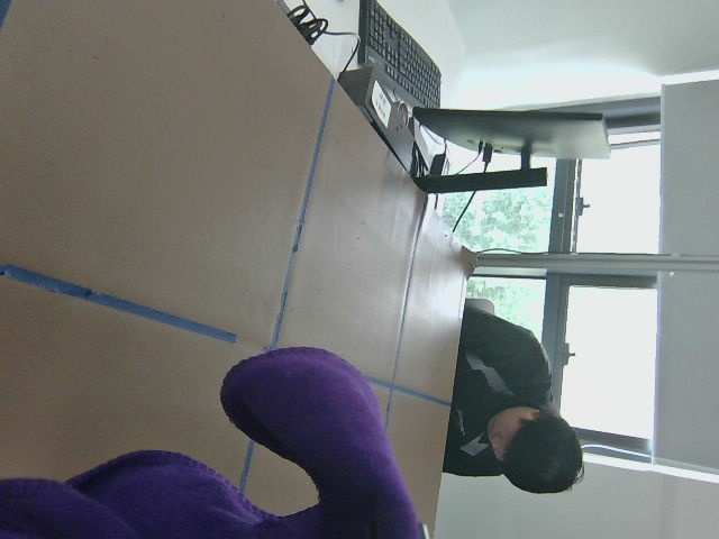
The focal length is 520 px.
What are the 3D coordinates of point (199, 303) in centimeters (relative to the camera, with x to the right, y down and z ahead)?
(-16.8, 3.3, 54.7)

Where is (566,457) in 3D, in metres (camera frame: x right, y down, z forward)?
(0.556, 0.498, 1.403)

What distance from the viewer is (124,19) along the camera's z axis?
0.452 m

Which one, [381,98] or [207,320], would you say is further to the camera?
[381,98]

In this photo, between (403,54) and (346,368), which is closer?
(346,368)

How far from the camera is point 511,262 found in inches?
60.17

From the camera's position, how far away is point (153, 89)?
1.583ft

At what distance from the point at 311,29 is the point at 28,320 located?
571mm

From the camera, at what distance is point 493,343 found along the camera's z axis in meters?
1.610

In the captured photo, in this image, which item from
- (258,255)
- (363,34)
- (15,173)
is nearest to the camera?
(15,173)

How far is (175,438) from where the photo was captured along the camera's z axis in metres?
0.527

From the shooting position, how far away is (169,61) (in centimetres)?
49.7

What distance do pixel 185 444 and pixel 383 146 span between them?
1.974 feet

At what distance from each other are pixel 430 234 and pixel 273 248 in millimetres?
575

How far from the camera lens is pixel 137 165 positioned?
471 millimetres

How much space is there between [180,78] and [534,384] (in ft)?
4.556

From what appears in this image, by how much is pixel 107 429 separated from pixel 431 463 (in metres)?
0.929

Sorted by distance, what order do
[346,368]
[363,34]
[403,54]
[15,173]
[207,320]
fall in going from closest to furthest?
[346,368]
[15,173]
[207,320]
[363,34]
[403,54]

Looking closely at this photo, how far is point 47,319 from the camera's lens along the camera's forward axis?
40.4cm

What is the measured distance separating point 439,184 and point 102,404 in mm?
904

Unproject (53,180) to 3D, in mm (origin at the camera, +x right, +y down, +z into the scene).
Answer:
(-237, -71, 403)

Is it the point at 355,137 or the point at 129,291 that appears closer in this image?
the point at 129,291

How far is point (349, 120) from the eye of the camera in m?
0.815
